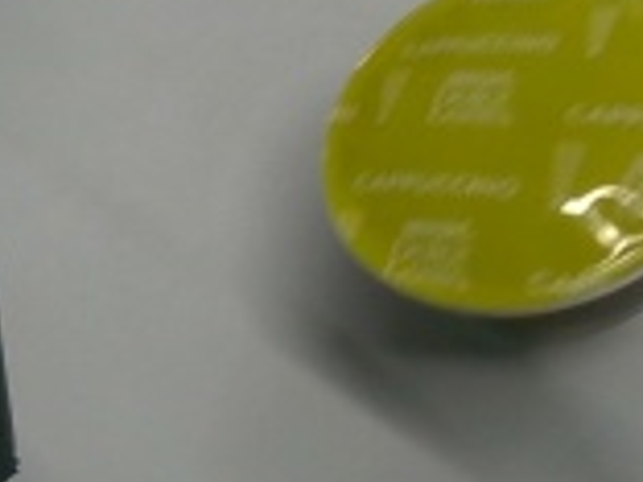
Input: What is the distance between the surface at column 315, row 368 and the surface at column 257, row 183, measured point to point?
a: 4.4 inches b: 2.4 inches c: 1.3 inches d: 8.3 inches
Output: c
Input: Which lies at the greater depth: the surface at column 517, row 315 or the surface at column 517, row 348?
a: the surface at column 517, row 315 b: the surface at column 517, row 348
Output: b
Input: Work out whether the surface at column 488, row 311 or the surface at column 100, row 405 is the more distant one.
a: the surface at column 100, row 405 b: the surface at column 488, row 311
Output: a
